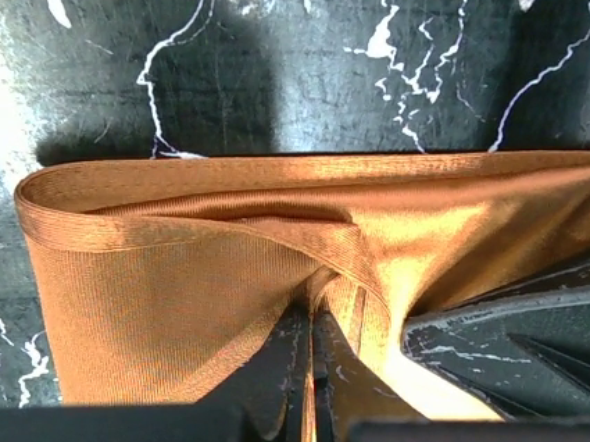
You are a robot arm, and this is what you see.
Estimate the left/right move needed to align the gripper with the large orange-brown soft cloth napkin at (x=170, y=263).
34 millimetres left, roughly.
